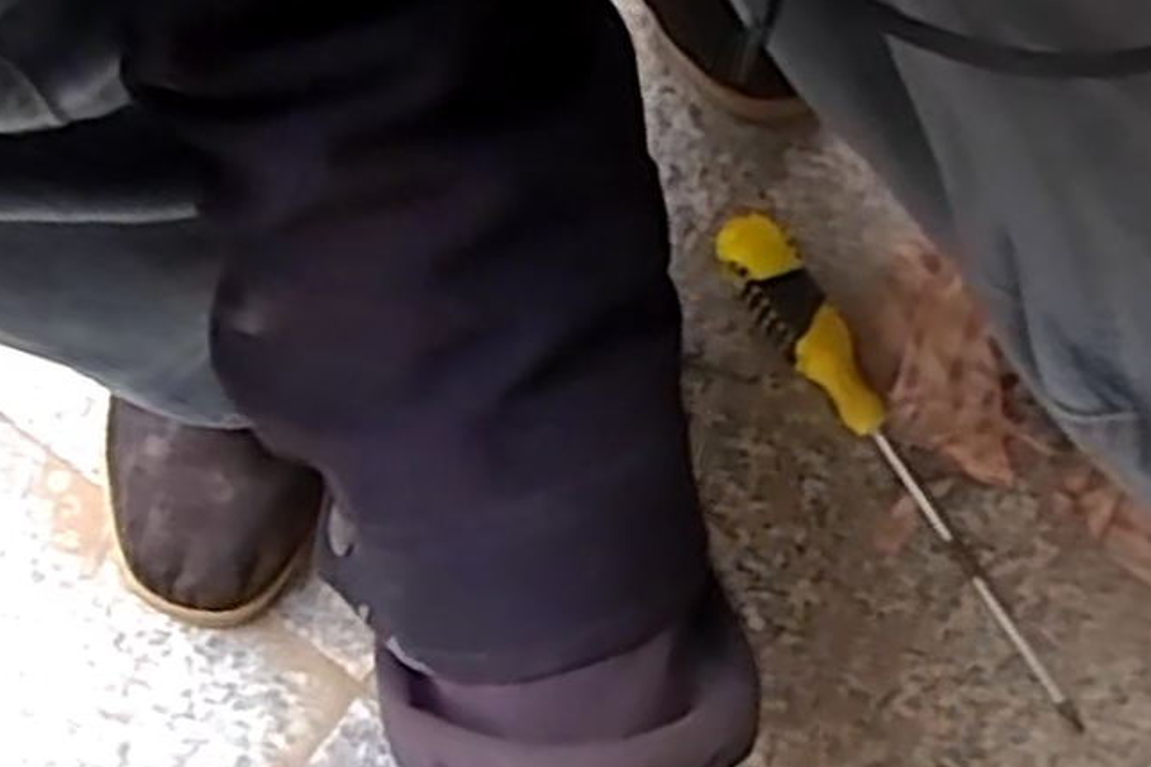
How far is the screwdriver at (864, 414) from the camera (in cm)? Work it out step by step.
Edges: (734, 212), (1069, 727)
Actual span parallel to the image plane ~ 26.1 cm
Span in pixels = sqrt((1069 - 734)**2 + (727 - 212)**2) = 614 px
Focal length ~ 1370 px
Depth = focal length * actual span / span in pixels = 1370 * 26.1 / 614 = 58.2 cm
